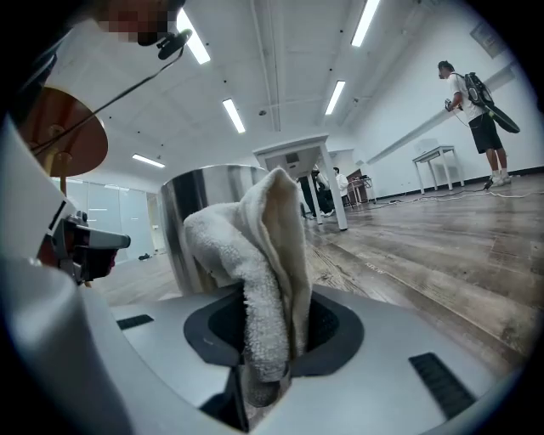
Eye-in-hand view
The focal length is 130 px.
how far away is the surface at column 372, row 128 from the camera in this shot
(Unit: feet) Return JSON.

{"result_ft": 9.9}

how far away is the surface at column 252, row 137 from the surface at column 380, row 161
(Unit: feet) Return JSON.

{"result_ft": 15.3}

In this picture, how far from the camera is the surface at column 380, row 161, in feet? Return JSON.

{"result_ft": 11.1}

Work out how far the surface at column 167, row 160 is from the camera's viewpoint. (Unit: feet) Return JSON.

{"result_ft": 14.2}

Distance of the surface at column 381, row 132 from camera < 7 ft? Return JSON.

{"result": false}

